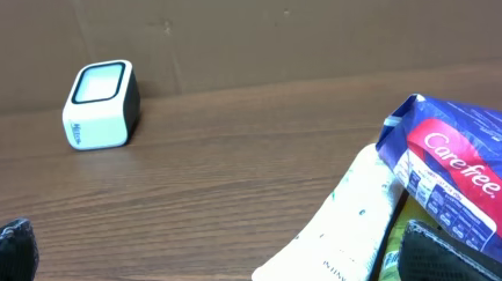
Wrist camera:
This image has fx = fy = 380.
What's the distance between the gripper's fingertips and the packet at 493,169? Use cm. 18.4 cm
